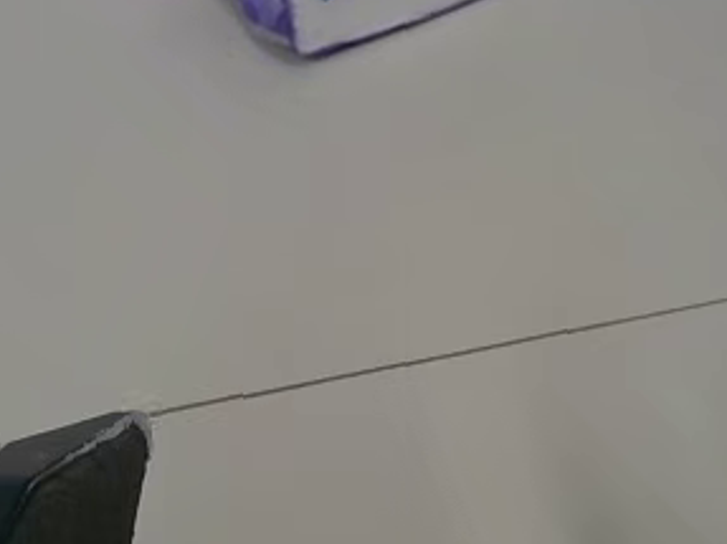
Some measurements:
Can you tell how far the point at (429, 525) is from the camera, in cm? 20.5 cm.
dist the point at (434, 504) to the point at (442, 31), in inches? 9.3 in.
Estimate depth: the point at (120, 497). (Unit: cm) 9.1 cm.
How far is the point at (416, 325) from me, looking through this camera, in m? 0.259 m.
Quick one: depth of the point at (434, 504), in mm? 209 mm.
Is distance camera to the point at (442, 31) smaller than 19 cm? No.
